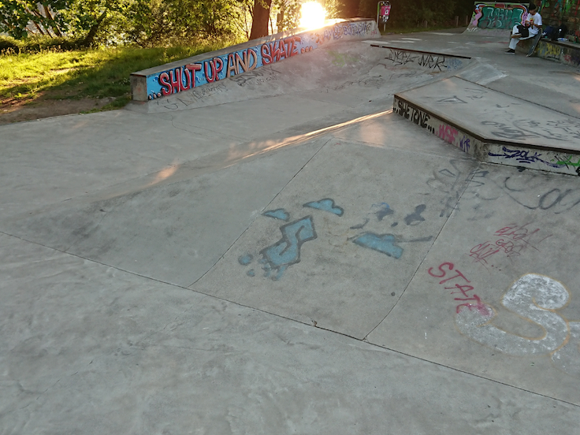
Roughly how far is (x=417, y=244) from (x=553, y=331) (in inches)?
77.7

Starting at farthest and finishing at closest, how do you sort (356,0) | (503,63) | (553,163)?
(356,0)
(503,63)
(553,163)

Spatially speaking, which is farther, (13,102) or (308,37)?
(308,37)

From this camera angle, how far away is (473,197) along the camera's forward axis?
8.01m

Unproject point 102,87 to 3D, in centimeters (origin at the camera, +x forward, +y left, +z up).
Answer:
(1765, 590, 407)

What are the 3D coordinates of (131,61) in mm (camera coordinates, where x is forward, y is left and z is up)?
(21251, 5999, 5907)

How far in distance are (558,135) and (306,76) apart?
440 inches

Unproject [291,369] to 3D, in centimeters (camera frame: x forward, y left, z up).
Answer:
(572, -1, -150)

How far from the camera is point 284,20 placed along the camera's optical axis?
28.6 metres

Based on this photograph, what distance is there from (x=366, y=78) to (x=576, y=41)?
24.1 feet

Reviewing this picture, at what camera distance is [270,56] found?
1939 cm

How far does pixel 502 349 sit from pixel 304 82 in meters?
14.4

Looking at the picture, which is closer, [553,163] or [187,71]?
[553,163]

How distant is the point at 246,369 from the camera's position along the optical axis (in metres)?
5.68

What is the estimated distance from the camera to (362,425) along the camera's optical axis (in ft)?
16.4

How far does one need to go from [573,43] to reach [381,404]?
18.1 metres

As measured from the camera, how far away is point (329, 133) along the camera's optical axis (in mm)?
10573

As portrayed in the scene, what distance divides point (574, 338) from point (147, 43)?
2784cm

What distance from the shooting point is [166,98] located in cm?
1603

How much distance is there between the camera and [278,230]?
8.25 m

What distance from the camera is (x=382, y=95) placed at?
688 inches

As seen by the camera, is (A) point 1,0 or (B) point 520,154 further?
(A) point 1,0

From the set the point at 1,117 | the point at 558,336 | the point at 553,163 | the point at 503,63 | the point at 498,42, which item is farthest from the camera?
the point at 498,42
